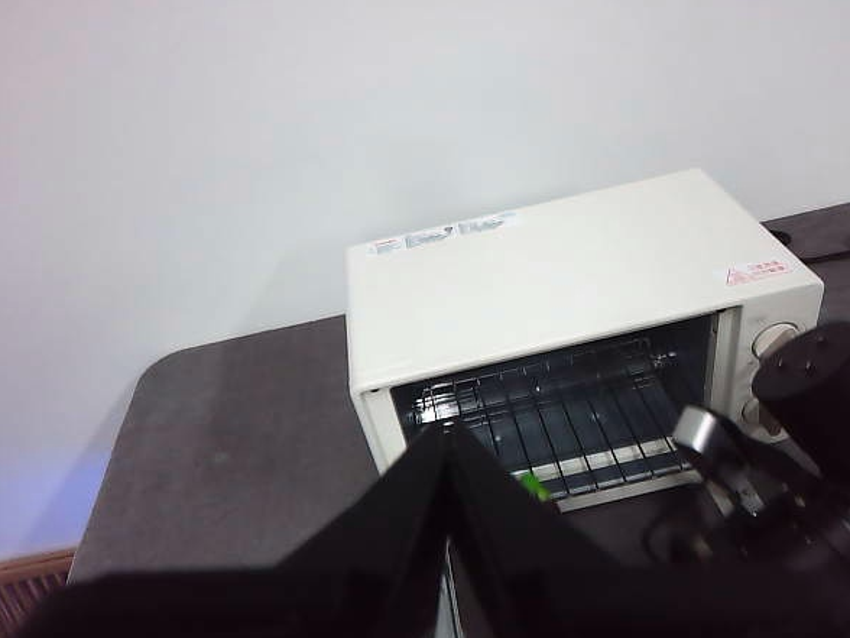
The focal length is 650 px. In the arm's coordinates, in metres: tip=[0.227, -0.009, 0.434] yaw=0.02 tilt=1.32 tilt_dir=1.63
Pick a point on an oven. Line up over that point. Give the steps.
Oven: pixel (580, 271)
Going straight down, the gripper lands: below the image
Error right in the image ≈ 0.080 m
Error up in the image ≈ 0.379 m
Image right, in the arm's axes = (cos(yaw), sin(yaw)) = (cos(0.02), sin(0.02)) = (1.000, 0.020)
Image up, in the arm's axes = (-sin(yaw), cos(yaw)) = (-0.020, 1.000)
Move = error right × image right + error up × image up = 0.080 × (1.000, 0.020) + 0.379 × (-0.020, 1.000) = (0.072, 0.381) m
Goal = tip + move = (0.227, -0.009) + (0.072, 0.381) = (0.299, 0.372) m
Distance to move = √(0.072² + 0.381²) = 0.388 m
Lined up before the move (within 0.02 m)? 0.388 ≥ 0.02, so no
